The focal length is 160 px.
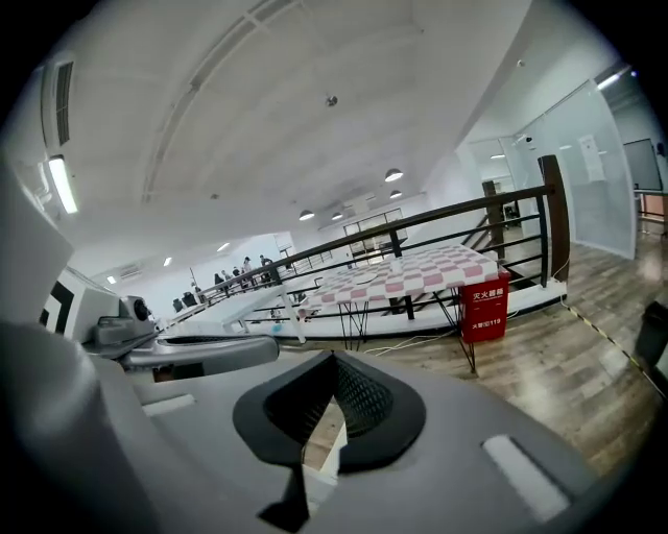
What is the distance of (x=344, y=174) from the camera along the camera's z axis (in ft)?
15.69

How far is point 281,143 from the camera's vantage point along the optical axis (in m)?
2.76

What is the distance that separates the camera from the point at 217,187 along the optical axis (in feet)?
10.22

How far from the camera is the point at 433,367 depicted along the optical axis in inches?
34.51

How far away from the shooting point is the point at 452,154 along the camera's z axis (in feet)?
8.31

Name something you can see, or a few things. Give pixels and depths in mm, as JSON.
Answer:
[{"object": "checked table", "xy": [408, 274], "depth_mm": 747}]

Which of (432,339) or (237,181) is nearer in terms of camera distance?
(432,339)

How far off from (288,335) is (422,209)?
18.241 ft

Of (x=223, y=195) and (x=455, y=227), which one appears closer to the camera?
(x=455, y=227)

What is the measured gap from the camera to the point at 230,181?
318.9cm

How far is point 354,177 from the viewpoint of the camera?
4.68 m

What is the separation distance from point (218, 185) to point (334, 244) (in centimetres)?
375.8

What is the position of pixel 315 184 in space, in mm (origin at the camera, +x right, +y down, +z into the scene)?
(-631, -2949, 4964)

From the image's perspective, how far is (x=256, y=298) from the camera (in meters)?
1.37

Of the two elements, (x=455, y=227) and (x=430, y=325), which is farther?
(x=455, y=227)

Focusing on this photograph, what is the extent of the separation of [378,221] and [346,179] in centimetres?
209.9

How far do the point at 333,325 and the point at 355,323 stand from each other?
355 mm

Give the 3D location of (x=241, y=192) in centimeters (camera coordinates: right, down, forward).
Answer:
(-256.1, -216.2, 373.8)
